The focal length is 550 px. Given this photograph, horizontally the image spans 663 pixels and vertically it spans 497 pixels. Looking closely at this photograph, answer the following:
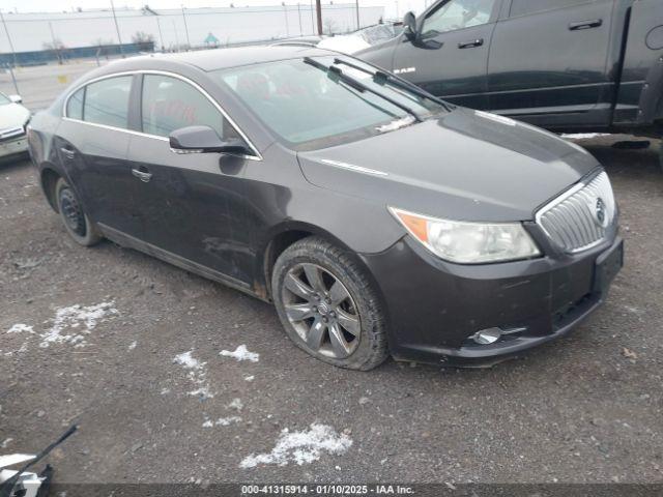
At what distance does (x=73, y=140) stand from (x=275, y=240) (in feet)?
7.64

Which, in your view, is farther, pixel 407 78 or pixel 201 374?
pixel 407 78

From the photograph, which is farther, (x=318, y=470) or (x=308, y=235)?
(x=308, y=235)

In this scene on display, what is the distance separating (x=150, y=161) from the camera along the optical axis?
355 cm

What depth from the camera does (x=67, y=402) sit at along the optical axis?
2.93 m

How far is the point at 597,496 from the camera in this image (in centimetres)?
208

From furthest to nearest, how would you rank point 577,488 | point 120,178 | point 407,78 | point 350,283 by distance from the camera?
1. point 407,78
2. point 120,178
3. point 350,283
4. point 577,488

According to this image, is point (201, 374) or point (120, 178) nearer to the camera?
point (201, 374)

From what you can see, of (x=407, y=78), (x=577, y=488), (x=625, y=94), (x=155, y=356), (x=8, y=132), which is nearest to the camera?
(x=577, y=488)

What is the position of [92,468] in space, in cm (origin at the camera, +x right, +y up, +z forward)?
(-107, -99, 247)

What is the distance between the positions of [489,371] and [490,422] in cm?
38

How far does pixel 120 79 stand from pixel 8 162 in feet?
19.2

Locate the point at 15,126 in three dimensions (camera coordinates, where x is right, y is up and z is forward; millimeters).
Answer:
(-5006, 1925, 8680)

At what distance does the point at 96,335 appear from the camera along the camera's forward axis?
355 centimetres

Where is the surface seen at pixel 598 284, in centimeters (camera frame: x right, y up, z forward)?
(127, -17, 261)

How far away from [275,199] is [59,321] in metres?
1.95

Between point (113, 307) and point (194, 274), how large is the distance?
64 centimetres

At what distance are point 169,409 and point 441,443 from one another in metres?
1.36

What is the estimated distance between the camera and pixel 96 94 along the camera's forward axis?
4.27 meters

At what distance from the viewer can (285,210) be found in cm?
283

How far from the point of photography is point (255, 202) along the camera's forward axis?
2984 millimetres

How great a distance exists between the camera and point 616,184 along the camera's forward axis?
5.18 metres

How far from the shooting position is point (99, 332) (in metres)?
3.58
